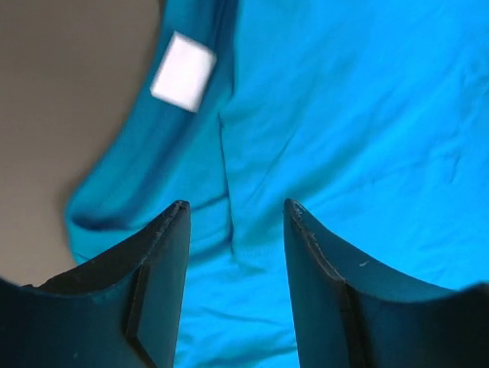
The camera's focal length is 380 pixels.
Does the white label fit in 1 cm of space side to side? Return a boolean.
False

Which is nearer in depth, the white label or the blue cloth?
white label

